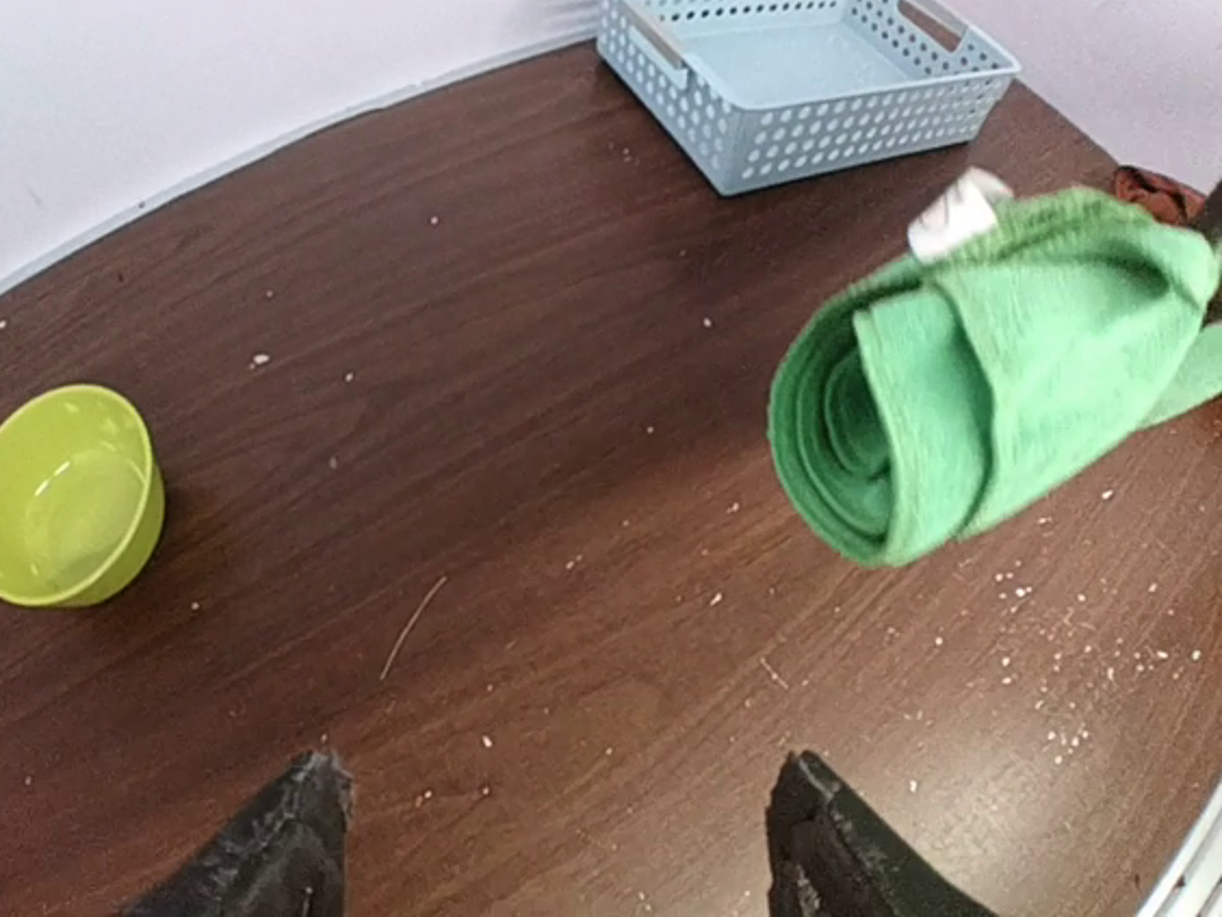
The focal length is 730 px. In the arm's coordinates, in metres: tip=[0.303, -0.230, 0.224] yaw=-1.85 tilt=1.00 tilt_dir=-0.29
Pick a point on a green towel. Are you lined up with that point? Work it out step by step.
Green towel: pixel (965, 380)
Spot straight below the gripper: (542, 822)
Offset right in the image ≈ 0.092 m
Offset up in the image ≈ 0.079 m
Image right, in the arm's axes = (cos(yaw), sin(yaw)) = (cos(-1.85), sin(-1.85)) = (-0.276, -0.961)
Image up, in the arm's axes = (-sin(yaw), cos(yaw)) = (0.961, -0.276)
Move = offset right × image right + offset up × image up = 0.092 × (-0.276, -0.961) + 0.079 × (0.961, -0.276) = (0.051, -0.110) m
Goal = tip + move = (0.303, -0.230) + (0.051, -0.110) = (0.354, -0.340) m
Distance to move = √(0.051² + (-0.110)²) = 0.121 m
Lined up (within 0.02 m)? 0.121 ≥ 0.02, so no
